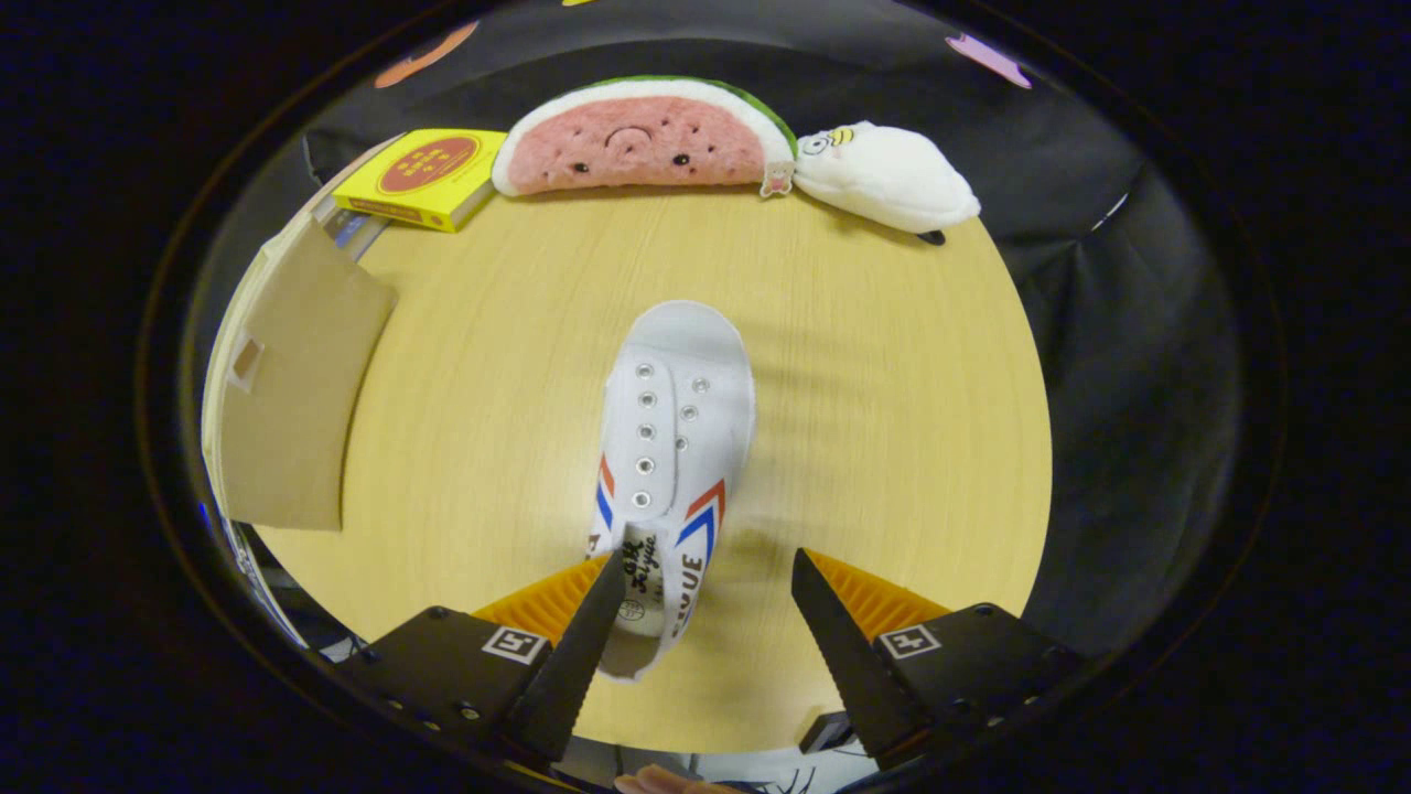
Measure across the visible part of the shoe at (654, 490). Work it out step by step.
Actual size: about 6.7 cm
Endpoints: (596, 484), (728, 499)
Apparent size = sqrt((728 - 596)^2 + (499 - 484)^2) = 133 px
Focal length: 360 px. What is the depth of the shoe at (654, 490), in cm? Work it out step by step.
Depth = focal length * actual size / apparent size = 360 * 6.7 / 133 = 18.1 cm
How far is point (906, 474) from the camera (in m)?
0.212
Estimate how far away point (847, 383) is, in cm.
23.4
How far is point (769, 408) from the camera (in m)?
0.222
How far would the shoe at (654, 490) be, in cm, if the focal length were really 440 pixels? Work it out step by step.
Depth = focal length * actual size / apparent size = 440 * 6.7 / 133 = 22.2 cm
